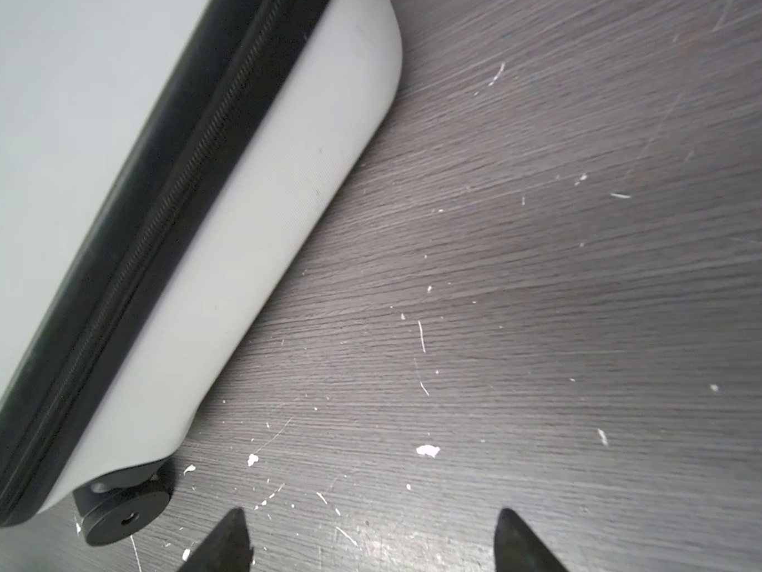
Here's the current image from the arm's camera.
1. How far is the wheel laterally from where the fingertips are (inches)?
7 left
